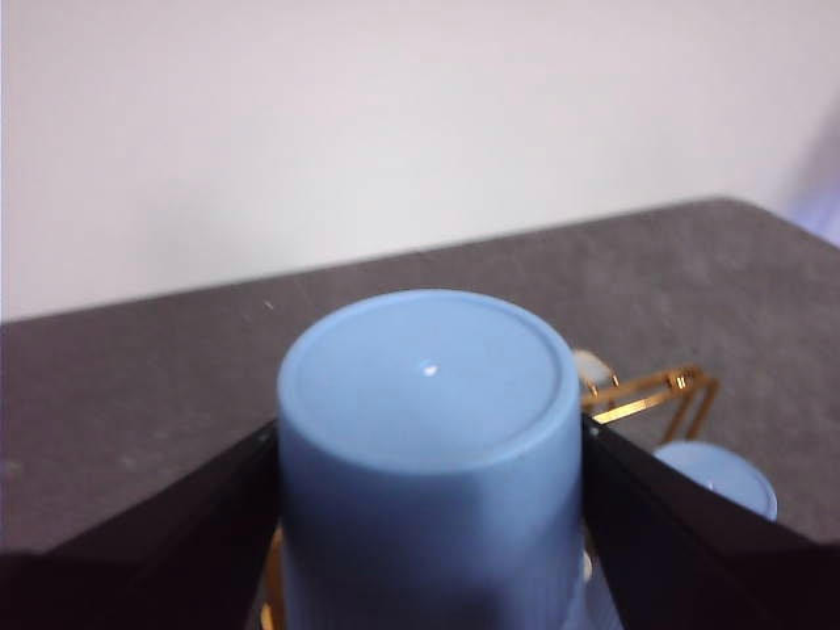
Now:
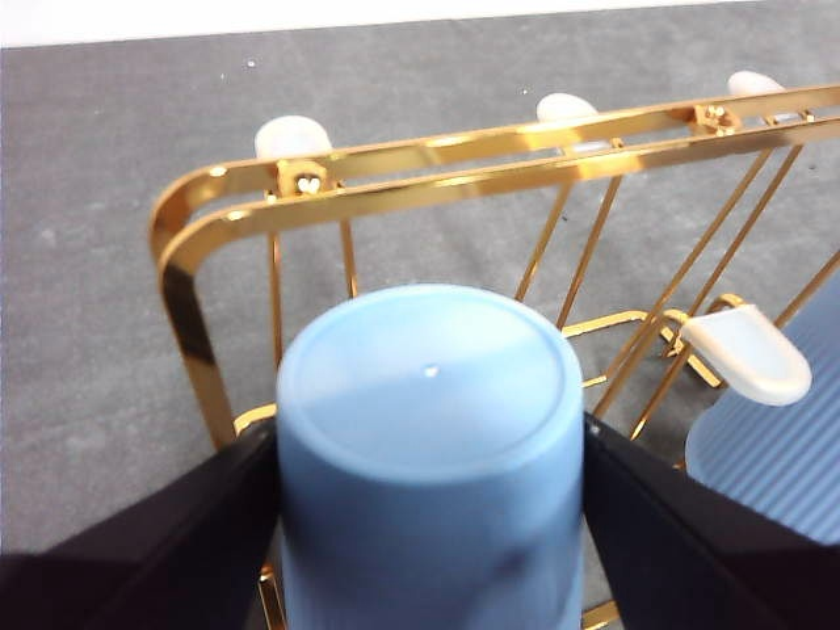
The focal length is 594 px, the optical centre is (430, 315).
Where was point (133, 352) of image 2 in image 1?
hidden
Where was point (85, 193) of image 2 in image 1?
[152, 426]
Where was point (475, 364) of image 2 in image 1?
moved
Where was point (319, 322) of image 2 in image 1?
moved
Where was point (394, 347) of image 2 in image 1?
moved
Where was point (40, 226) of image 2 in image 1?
[121, 456]
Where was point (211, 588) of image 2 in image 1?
on the gripper
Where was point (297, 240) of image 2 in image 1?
hidden
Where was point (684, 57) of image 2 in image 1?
[597, 265]
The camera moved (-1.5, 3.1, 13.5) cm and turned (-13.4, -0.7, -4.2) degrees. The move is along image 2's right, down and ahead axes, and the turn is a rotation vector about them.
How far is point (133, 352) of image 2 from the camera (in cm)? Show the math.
In image 1: hidden, so can't triangulate
Estimated depth ≈ 28.3 cm
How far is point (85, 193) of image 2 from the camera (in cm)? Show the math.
In image 1: (152, 426)
Lens distortion: small
With the camera's turn undone = (152, 426) rotated by (13.4, 0.7, 4.2) degrees = (162, 266)
Shift in x = 162 − 85 = 77 px
Pixels from centre = 162 − 430 = -268 px
Depth = (focal length × move right − pixels from centre × move ahead) ÷ shift = (594 × (-1.5) − (-268) × 13.5) ÷ 77 = (-891 − (-3618)) ÷ 77 = 2727 ÷ 77 = 35.4 cm
